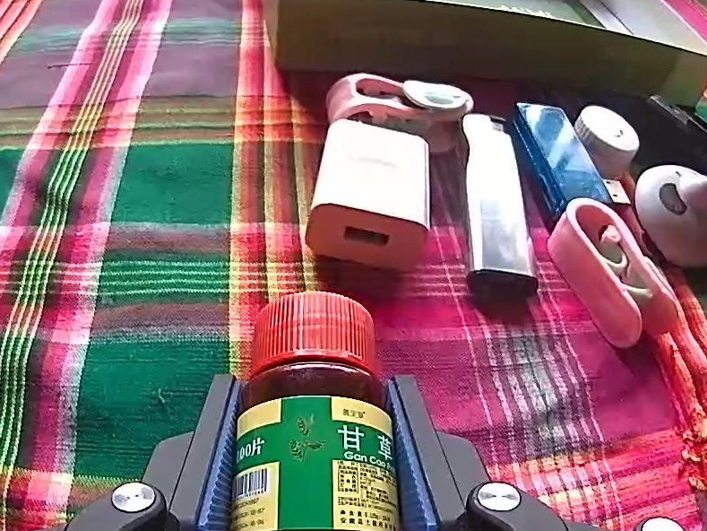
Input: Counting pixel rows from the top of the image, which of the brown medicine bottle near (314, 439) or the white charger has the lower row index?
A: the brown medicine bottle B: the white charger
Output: B
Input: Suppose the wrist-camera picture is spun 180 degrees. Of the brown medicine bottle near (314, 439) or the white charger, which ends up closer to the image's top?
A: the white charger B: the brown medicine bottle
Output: B
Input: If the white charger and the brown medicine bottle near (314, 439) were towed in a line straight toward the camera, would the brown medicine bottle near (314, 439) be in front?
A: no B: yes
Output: B
